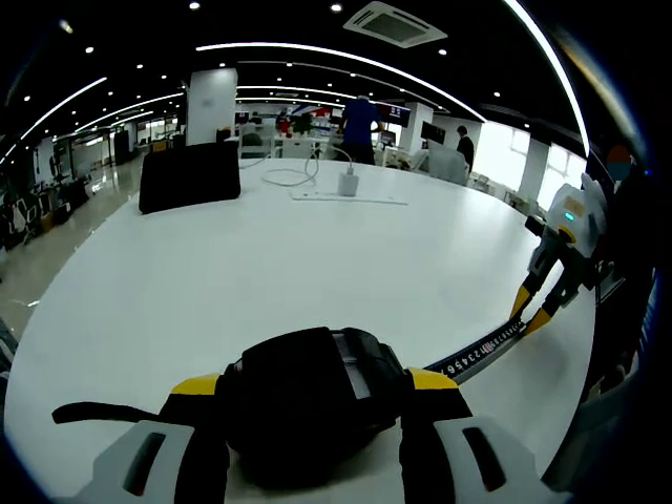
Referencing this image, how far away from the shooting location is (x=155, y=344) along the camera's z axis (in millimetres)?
141

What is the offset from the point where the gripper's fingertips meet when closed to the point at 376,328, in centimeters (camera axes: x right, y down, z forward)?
(4.5, -0.1, 7.8)

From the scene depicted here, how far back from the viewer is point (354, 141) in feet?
8.87

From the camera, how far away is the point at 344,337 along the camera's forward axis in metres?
0.08

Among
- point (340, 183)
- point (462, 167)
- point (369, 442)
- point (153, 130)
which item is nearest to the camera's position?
point (369, 442)

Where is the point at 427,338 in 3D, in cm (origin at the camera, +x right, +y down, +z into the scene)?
(9.9, 7.0, 18.7)

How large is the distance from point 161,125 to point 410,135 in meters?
6.98

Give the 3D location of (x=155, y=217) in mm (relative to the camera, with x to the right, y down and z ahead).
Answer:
(-319, -90, 332)

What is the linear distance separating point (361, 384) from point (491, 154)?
6.72 meters

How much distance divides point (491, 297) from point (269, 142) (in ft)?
9.91

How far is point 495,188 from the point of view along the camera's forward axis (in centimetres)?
422.9

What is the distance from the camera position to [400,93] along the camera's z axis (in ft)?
15.72

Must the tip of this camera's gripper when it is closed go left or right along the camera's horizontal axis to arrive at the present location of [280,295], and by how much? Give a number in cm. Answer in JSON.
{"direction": "left", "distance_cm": 4.5}

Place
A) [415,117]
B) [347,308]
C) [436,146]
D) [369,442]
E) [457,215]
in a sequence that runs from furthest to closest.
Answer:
[415,117], [436,146], [457,215], [347,308], [369,442]

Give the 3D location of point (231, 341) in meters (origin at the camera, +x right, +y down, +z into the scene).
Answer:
(-0.074, 0.062, 0.163)

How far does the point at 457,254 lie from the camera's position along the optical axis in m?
0.34

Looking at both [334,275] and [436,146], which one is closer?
[334,275]

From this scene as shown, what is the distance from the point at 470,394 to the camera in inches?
5.31

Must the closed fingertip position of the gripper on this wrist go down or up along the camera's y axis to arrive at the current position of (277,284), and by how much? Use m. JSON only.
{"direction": "up", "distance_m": 0.039}

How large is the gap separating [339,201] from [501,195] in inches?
233.41

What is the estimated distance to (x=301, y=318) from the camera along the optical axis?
0.638 ft

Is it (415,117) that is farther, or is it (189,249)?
(415,117)

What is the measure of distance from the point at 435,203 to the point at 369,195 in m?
0.25

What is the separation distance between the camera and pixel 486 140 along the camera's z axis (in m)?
4.12

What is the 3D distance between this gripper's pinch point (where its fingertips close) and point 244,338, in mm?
85

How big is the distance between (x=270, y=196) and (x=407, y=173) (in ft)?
2.91
